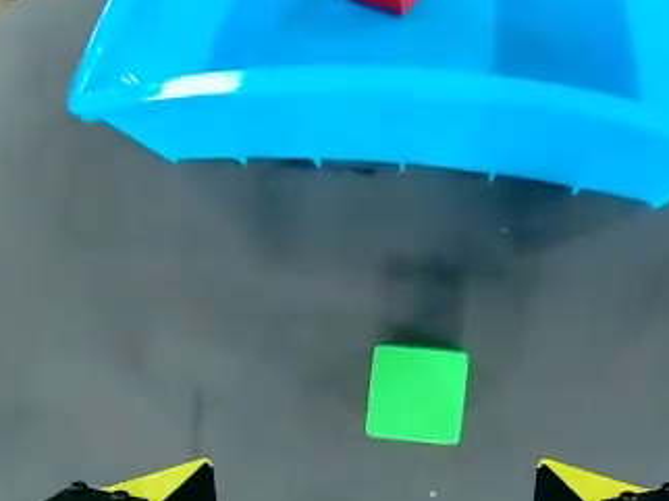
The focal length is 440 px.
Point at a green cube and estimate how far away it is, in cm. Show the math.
Position in the image: (416, 391)
Endpoints: (413, 442), (421, 348)
Span in the image = √((421 - 413)² + (442 - 348)²) = 94 px
Actual span ≈ 3.0 cm
Distance from the camera = focal length · actual span / span in the image = 440 · 3.0 / 94 = 14.0 cm
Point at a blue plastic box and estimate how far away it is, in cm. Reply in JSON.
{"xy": [572, 50], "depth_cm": 15.9}
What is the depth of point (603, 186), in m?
0.149
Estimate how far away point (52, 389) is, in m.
0.182
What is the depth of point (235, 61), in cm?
17.5
